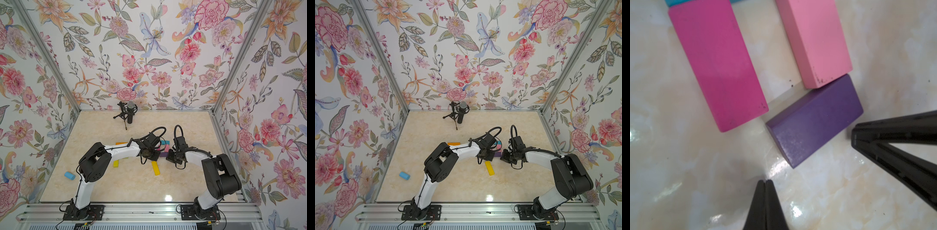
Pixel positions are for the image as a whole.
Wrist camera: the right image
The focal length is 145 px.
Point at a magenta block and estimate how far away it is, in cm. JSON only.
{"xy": [717, 64], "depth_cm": 7.2}
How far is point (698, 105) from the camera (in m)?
0.09
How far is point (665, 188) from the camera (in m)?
0.08
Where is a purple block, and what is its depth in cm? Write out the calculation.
Pixel: (814, 119)
Edges: (778, 146), (855, 91)
Apparent size = √((855 − 778)² + (146 − 91)²) = 95 px
Real size ≈ 6.1 cm
Distance from the camera = focal length × real size / apparent size = 145 × 6.1 / 95 = 9.3 cm
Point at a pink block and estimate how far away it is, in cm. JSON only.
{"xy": [812, 31], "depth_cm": 8.3}
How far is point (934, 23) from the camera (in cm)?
12.9
